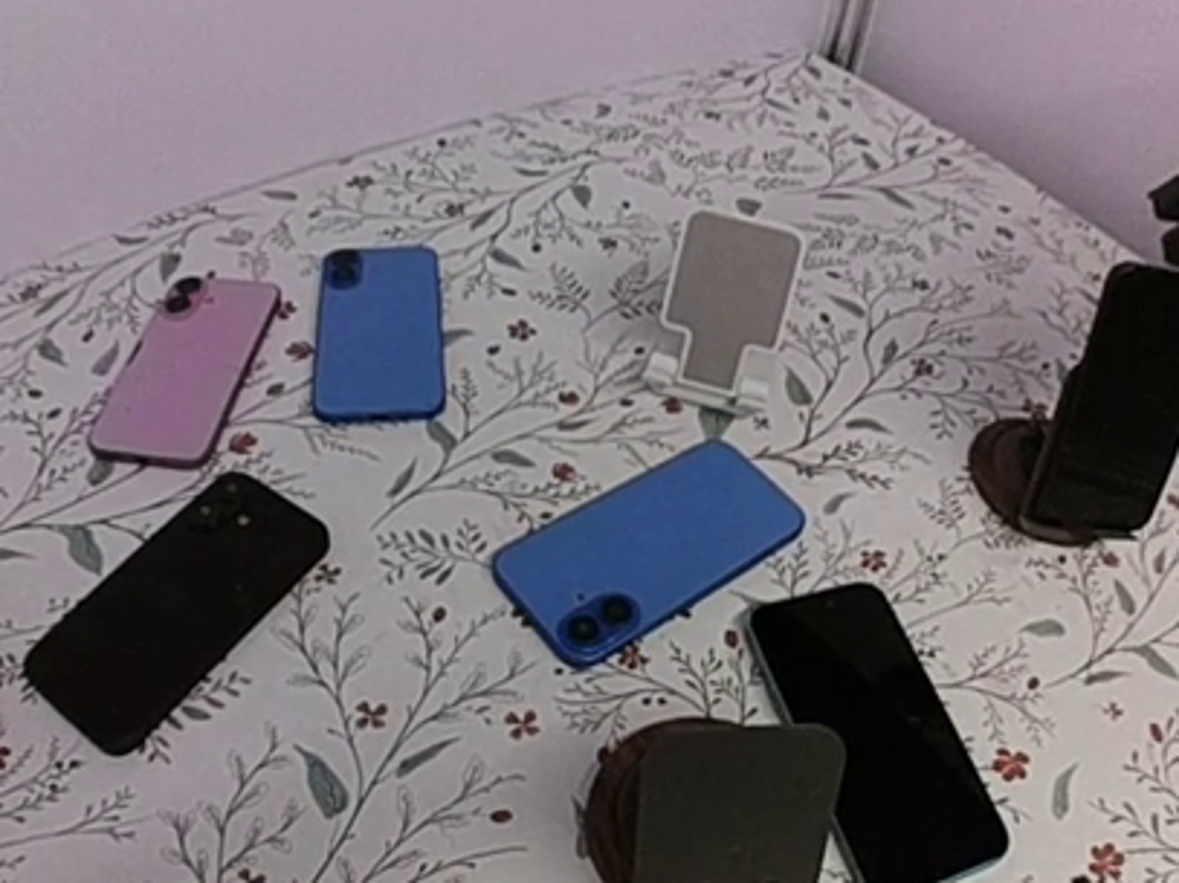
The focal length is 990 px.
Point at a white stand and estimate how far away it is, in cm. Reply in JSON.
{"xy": [731, 273], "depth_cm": 50.6}
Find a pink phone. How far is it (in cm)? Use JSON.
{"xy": [172, 395], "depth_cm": 48.3}
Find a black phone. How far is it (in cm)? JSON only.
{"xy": [919, 817], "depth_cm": 37.5}
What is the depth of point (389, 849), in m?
0.348
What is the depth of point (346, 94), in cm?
64.1
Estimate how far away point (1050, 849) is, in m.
0.378
